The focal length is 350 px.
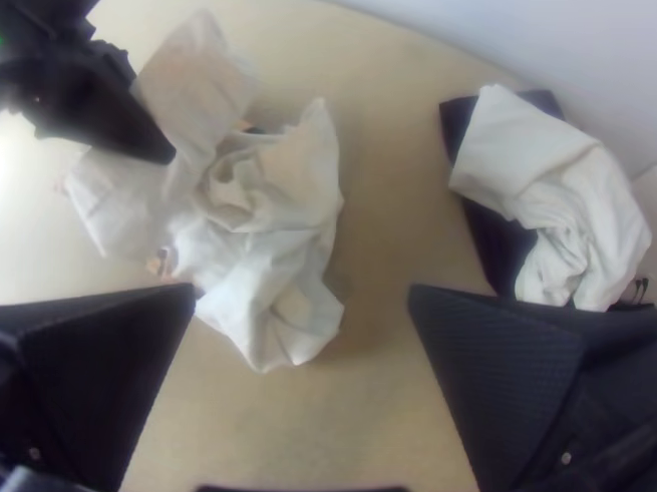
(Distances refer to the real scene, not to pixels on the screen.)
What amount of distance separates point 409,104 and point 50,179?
18.03 inches

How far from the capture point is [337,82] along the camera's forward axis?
0.38 meters

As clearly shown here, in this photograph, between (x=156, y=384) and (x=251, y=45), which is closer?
(x=156, y=384)

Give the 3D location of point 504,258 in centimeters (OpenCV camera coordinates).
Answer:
(18.6, 1.7, 33.2)

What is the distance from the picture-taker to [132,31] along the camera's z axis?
1.253ft

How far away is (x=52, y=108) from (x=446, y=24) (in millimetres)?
586

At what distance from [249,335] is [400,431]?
0.600 feet

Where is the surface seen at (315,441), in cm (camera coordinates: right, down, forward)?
(-0.9, 18.7, 29.0)

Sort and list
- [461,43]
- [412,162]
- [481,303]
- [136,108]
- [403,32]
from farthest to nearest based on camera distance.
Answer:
[461,43], [403,32], [412,162], [136,108], [481,303]

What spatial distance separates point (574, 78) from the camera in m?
0.45

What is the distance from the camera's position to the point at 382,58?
1.298ft

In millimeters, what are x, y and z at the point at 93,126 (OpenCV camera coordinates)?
(-118, -57, 137)

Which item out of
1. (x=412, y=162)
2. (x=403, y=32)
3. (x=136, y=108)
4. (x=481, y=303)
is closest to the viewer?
(x=481, y=303)

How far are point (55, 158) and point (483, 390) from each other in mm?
480

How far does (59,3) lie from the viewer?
9.6 centimetres

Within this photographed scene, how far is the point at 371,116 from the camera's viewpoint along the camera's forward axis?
1.221 ft

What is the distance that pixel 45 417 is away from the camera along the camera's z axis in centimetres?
3.5

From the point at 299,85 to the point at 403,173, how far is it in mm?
161

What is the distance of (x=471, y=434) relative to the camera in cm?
7.5

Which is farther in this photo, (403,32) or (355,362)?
(403,32)

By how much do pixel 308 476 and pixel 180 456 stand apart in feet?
0.41

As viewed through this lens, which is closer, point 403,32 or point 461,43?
point 403,32

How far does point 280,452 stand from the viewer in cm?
28.4
